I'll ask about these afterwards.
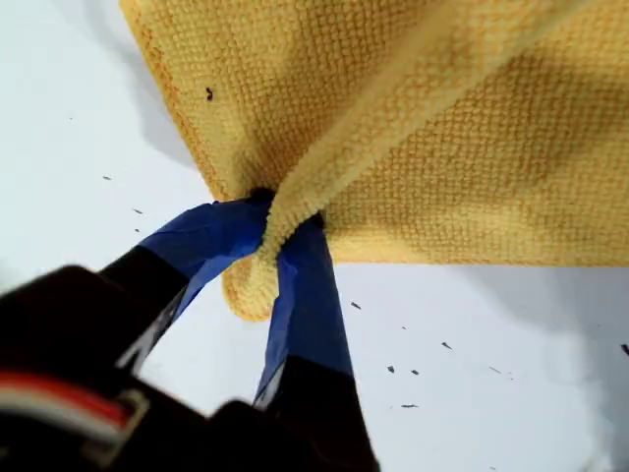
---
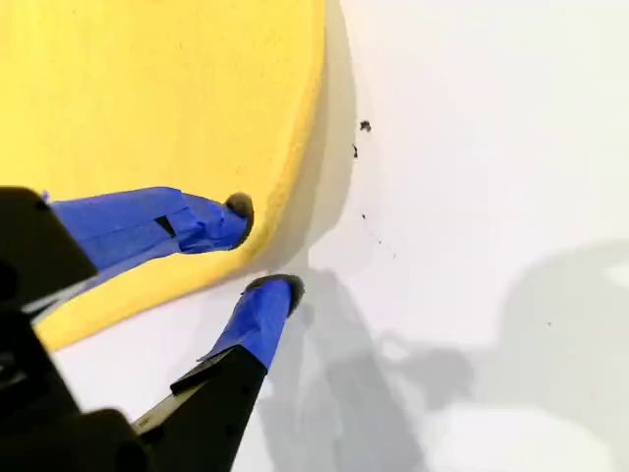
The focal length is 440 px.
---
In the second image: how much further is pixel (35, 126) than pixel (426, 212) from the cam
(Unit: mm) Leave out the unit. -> 74
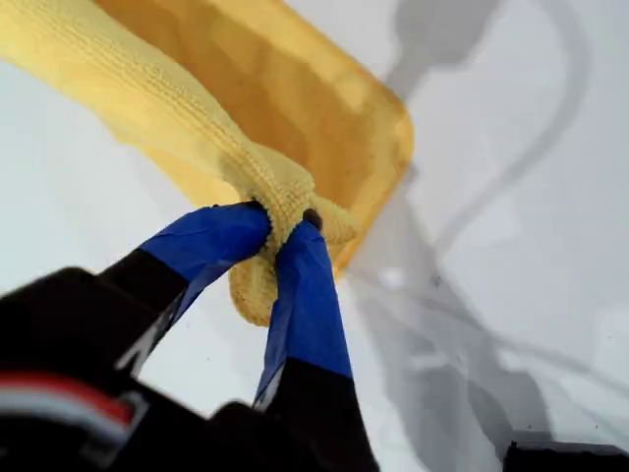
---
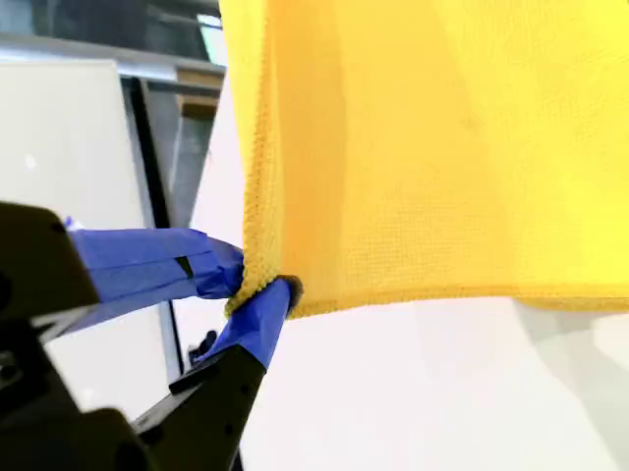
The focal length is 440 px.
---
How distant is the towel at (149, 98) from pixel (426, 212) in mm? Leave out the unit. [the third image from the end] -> 117
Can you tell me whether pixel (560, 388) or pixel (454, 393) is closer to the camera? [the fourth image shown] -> pixel (560, 388)
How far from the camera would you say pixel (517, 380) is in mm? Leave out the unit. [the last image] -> 209
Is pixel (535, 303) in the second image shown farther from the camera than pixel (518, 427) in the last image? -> No.
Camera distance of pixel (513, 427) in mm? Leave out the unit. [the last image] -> 209
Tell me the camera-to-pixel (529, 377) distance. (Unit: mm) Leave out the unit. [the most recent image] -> 204
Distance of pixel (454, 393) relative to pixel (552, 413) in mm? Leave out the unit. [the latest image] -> 52
